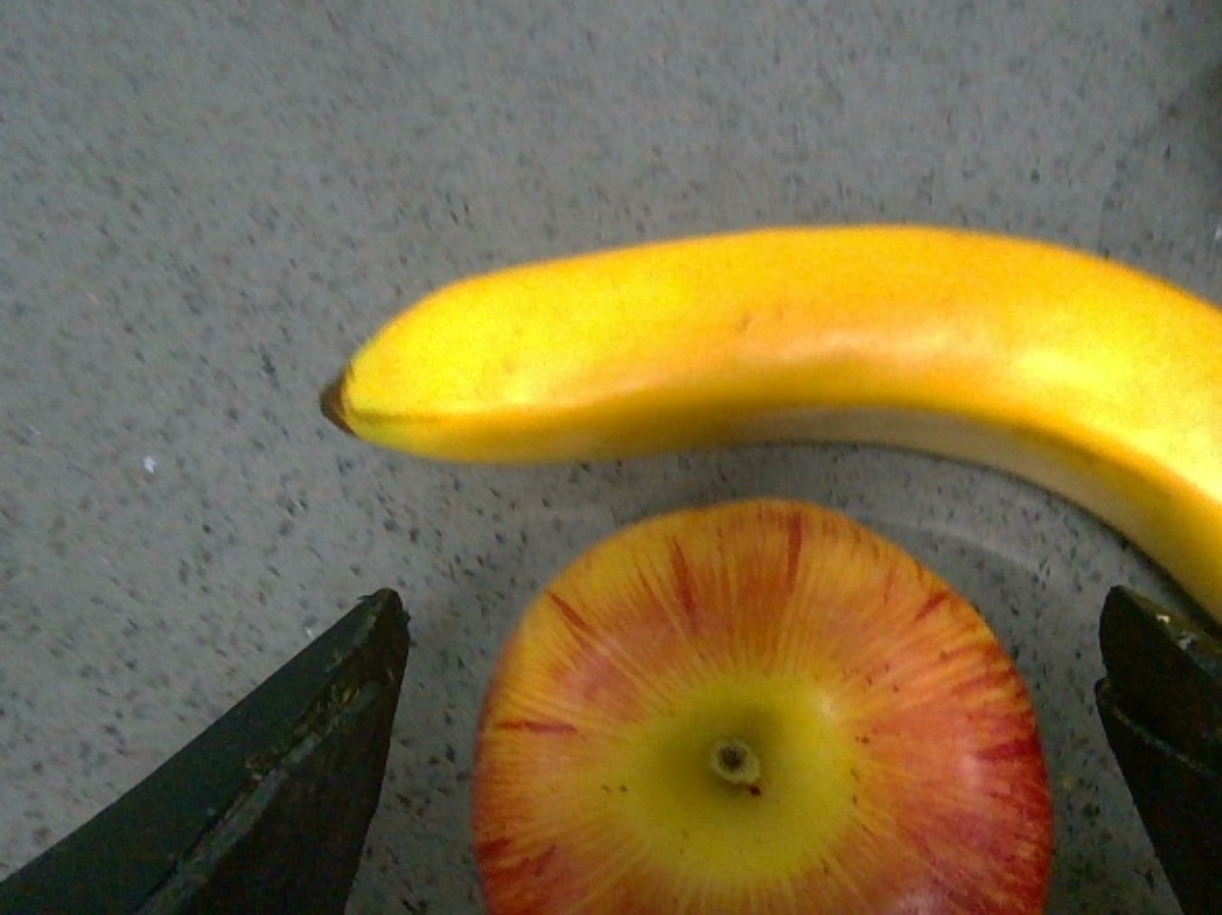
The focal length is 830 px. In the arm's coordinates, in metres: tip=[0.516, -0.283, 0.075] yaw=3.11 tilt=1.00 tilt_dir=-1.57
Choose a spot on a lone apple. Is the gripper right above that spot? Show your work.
Lone apple: pixel (758, 739)
Where the gripper would land: (735, 603)
Offset right in the image ≈ 0.001 m
Offset up in the image ≈ -0.018 m
Image right, in the arm's axes = (cos(yaw), sin(yaw)) = (cos(3.11), sin(3.11)) = (-1.000, 0.032)
Image up, in the arm's axes = (-sin(yaw), cos(yaw)) = (-0.032, -1.000)
Move = offset right × image right + offset up × image up = 0.001 × (-1.000, 0.032) + (-0.018) × (-0.032, -1.000) = (0.000, 0.018) m
Goal = tip + move = (0.516, -0.283) + (0.000, 0.018) = (0.516, -0.265) m
Distance to move = √(0.000² + 0.018²) = 0.018 m
Lined up (within 0.02 m)? 0.018 < 0.02, so yes
